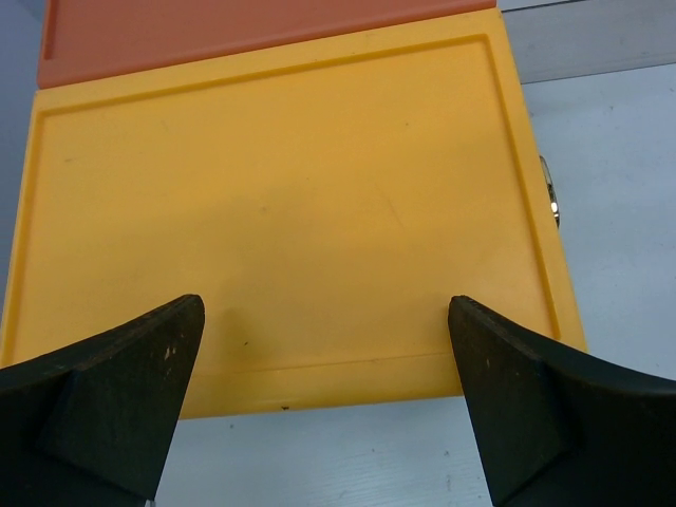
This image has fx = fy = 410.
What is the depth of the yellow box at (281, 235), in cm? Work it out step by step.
Actual span ≈ 22.9 cm
Edges: (9, 284), (545, 188)
Apparent span = √((545 - 9)² + (284 - 188)²) = 545 px
Distance from the camera = focal length · actual span / apparent span = 410 · 22.9 / 545 = 17.2 cm
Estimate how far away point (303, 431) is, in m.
0.367
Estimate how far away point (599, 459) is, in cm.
6.5
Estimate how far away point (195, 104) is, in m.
0.196
